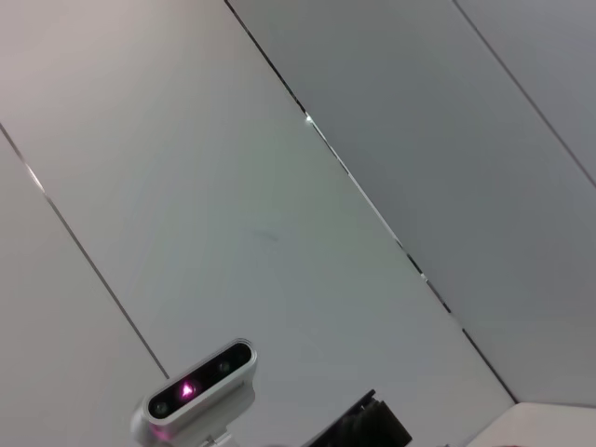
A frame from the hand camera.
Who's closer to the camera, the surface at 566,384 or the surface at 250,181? the surface at 566,384
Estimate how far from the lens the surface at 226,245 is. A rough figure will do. 91 cm
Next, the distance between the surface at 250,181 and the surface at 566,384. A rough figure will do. 57 cm
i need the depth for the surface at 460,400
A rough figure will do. 94 cm
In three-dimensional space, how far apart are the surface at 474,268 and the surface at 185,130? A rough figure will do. 51 cm
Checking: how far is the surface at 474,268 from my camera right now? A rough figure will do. 86 cm
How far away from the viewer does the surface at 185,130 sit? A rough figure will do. 94 cm
